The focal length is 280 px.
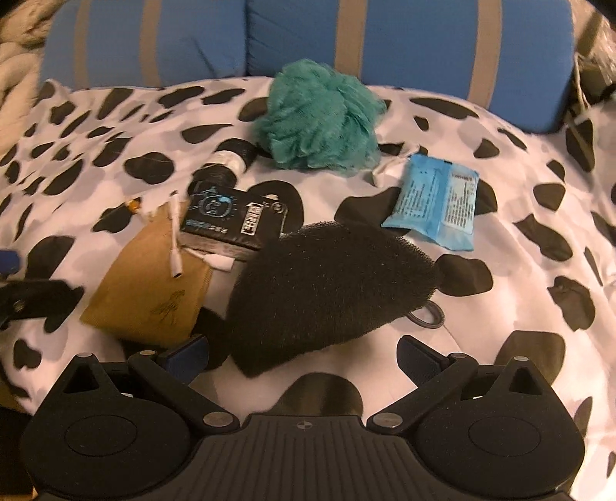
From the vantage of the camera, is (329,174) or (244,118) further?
(244,118)

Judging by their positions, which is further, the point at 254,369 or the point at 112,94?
the point at 112,94

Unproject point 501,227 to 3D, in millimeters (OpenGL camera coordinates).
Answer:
(180, 37, -216)

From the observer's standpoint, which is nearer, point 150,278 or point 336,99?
point 150,278

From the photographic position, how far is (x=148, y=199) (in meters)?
0.263

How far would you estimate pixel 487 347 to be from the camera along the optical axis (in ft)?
0.533

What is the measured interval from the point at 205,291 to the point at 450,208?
0.696 ft

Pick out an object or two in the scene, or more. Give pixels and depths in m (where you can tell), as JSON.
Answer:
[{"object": "black box", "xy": [235, 219], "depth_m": 0.203}, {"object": "teal mesh loofah", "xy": [319, 115]}, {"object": "black sponge mitt", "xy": [327, 285], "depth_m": 0.155}, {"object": "black hair tie", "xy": [427, 314]}, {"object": "tan cloth pouch", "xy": [153, 285], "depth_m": 0.196}, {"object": "blue wipes pack", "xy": [439, 200], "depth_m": 0.233}]

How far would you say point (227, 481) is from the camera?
39 millimetres

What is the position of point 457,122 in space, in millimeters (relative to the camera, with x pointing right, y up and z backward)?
(206, 196, -313)

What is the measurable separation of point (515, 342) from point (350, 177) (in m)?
0.212

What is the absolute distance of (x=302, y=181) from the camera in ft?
0.902

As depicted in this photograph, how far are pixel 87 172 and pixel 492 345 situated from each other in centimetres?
48.5

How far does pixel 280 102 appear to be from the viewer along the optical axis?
23.4 centimetres

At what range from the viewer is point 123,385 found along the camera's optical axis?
2.98 inches

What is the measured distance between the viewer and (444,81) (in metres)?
0.349

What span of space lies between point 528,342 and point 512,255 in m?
0.077

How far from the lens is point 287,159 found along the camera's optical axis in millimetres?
259
